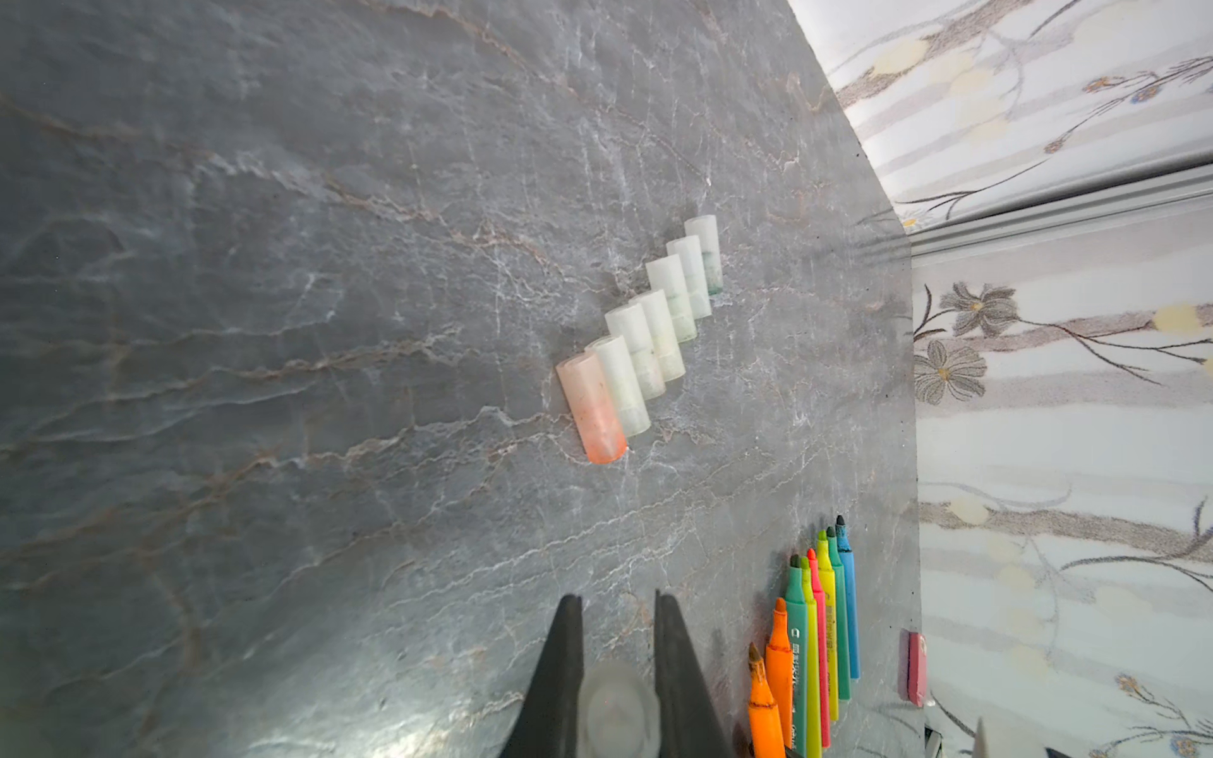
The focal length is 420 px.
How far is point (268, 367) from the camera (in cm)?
9.3
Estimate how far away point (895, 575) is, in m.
0.499
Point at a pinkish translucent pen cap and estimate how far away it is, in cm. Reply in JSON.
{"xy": [583, 377], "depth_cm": 14.4}
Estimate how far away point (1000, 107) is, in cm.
48.4
